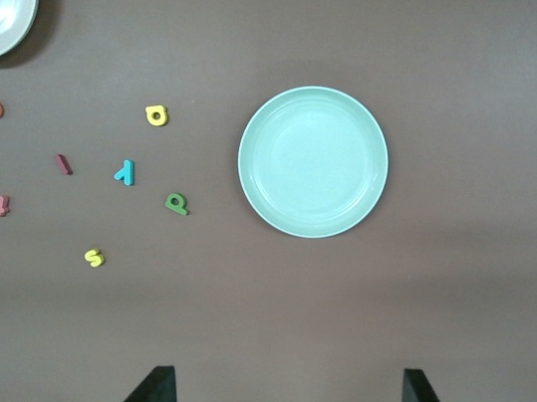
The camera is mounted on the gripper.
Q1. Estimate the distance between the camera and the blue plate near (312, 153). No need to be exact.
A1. approximately 0.53 m

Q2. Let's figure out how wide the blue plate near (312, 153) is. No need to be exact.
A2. approximately 0.20 m

